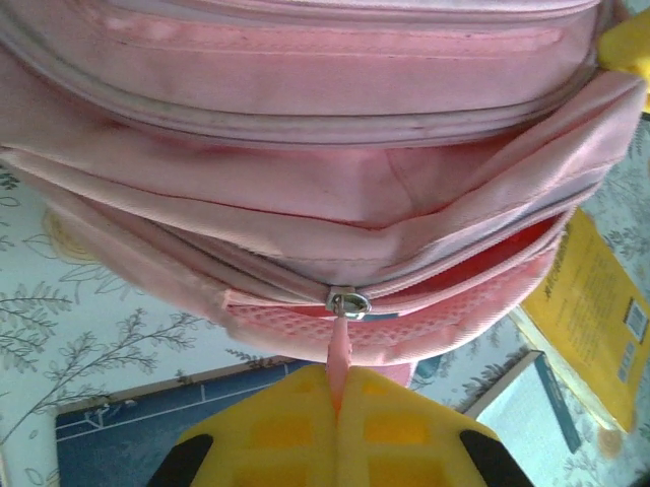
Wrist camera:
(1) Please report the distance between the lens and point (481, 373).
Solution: 318 mm.
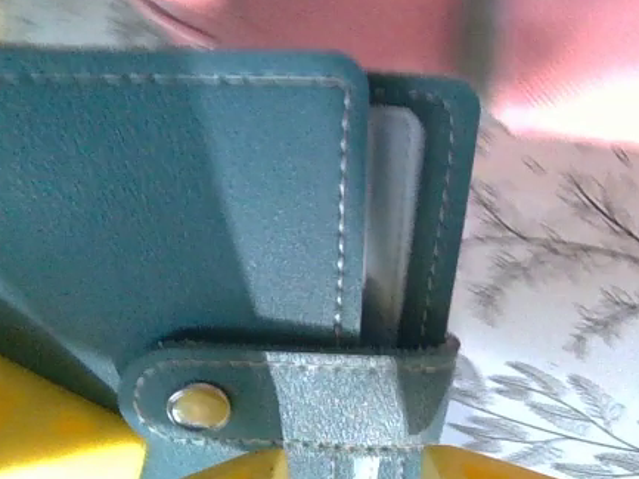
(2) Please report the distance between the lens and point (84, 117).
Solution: 74 mm.
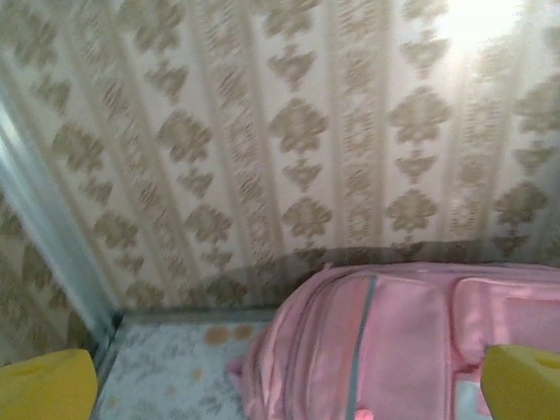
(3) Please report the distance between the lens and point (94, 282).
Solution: 627 mm.
